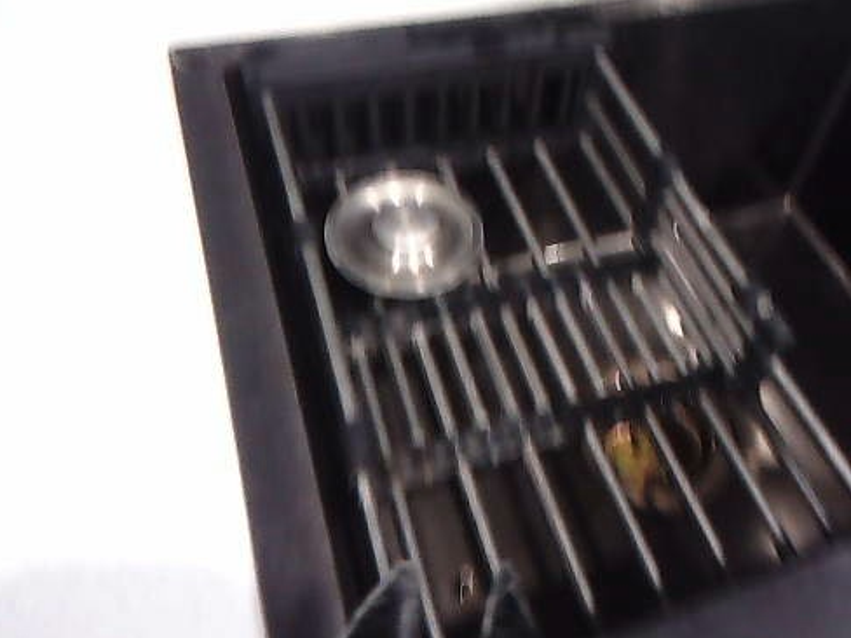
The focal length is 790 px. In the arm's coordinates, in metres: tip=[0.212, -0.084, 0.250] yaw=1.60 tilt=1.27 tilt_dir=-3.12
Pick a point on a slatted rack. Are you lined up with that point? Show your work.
Slatted rack: pixel (553, 333)
Spot straight below the gripper: below the image
Error right in the image: about 0.029 m
Error up in the image: about 0.235 m
Image right, in the arm's axes = (cos(yaw), sin(yaw)) = (cos(1.60), sin(1.60)) = (-0.029, 1.000)
Image up, in the arm's axes = (-sin(yaw), cos(yaw)) = (-1.000, -0.029)
Move = error right * image right + error up * image up = 0.029 * (-0.029, 1.000) + 0.235 * (-1.000, -0.029) = (-0.236, 0.022) m
New position = tip + move = (0.212, -0.084) + (-0.236, 0.022) = (-0.024, -0.062) m
Distance to move = sqrt((-0.236)^2 + 0.022^2) = 0.237 m
Lined up (within 0.02 m)? 0.237 >= 0.02, so no
